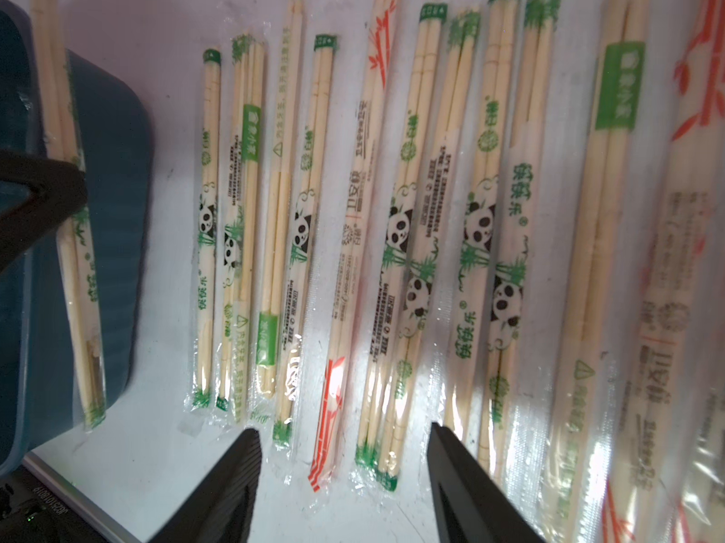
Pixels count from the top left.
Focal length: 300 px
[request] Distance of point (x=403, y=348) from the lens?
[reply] About 14.5 centimetres.
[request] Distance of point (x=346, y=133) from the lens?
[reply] About 15.3 centimetres.
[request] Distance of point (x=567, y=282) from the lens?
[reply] About 12.3 centimetres.
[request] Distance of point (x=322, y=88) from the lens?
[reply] About 15.3 centimetres.
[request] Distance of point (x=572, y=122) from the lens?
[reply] About 11.9 centimetres.
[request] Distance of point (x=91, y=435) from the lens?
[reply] About 24.2 centimetres.
